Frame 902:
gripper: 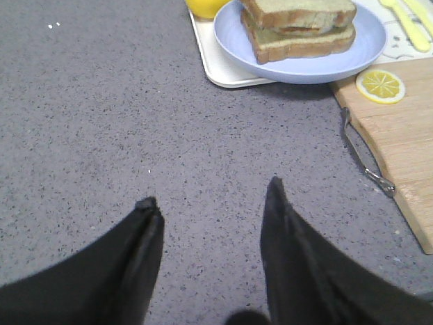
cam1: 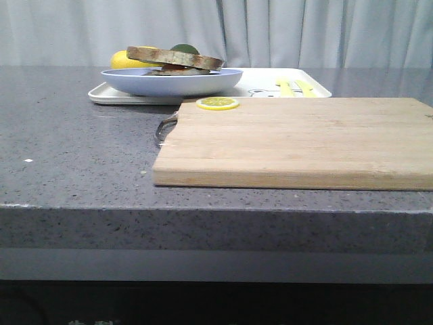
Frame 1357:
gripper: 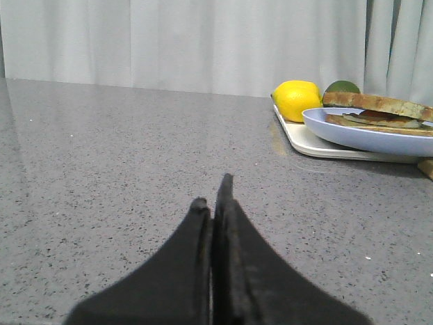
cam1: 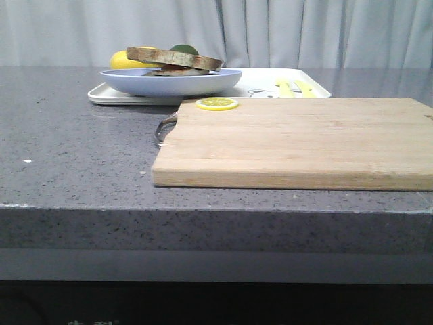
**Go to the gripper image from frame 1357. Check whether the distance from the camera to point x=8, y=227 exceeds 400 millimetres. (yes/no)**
No

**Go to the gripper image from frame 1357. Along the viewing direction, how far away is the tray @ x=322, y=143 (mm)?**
487 millimetres

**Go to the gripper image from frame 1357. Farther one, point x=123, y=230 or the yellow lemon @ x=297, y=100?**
The yellow lemon @ x=297, y=100

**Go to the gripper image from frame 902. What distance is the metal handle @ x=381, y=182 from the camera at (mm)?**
344 millimetres

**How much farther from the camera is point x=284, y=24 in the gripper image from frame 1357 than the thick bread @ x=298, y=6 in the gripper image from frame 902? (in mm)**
311 millimetres

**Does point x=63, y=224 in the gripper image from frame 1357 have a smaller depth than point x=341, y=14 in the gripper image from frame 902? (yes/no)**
Yes

